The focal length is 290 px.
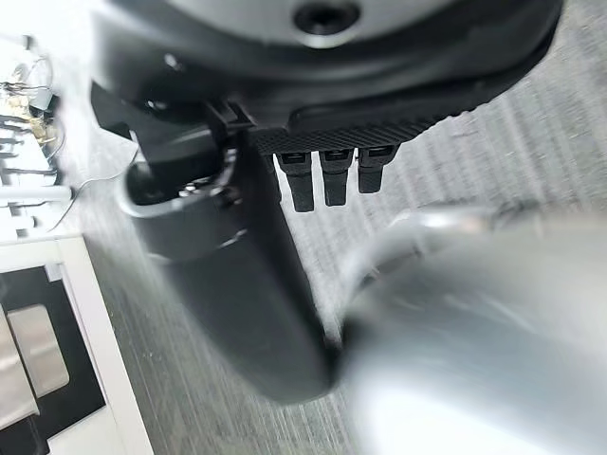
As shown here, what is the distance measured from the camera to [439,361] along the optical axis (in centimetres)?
11.1

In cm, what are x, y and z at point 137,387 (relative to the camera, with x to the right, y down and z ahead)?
(-69.1, 63.5, 119.4)

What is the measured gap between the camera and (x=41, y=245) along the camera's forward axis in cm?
108.4

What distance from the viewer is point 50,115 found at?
3.872ft

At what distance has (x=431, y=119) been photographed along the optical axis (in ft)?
0.214

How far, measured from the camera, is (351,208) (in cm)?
66.6

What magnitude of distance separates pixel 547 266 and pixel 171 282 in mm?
181

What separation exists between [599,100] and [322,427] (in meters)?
0.941

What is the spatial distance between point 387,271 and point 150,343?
1.236 m

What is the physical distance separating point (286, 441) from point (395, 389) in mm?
981

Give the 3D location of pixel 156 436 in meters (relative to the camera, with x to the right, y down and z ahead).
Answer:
(-0.621, 0.850, 1.201)

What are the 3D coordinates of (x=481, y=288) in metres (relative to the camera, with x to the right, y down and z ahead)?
(0.088, 0.026, 0.140)

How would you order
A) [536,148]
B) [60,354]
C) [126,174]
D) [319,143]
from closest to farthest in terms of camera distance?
[126,174] → [319,143] → [536,148] → [60,354]

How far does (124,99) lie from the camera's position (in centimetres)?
5.0

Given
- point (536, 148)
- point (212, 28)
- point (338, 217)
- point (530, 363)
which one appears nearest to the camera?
point (212, 28)

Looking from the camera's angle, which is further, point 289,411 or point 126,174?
point 289,411

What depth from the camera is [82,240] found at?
1205mm

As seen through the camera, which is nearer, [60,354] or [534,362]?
[534,362]

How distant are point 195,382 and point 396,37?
3.941 ft

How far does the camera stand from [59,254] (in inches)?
44.36

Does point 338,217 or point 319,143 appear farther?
point 338,217

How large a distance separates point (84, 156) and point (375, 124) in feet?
4.558

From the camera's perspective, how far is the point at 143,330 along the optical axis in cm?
111.1
